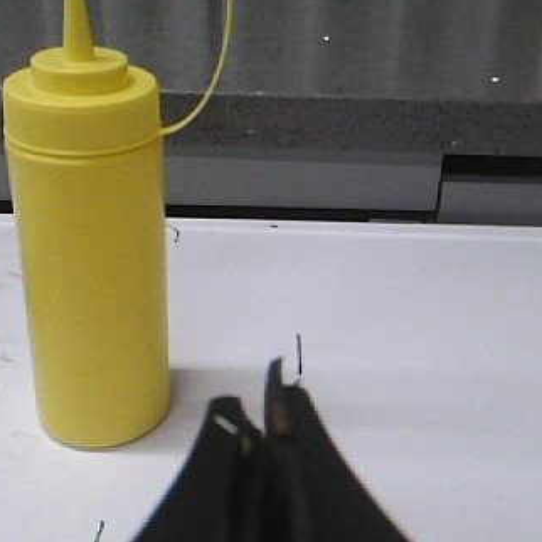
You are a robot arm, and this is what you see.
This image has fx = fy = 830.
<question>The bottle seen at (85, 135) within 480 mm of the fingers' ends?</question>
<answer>Yes</answer>
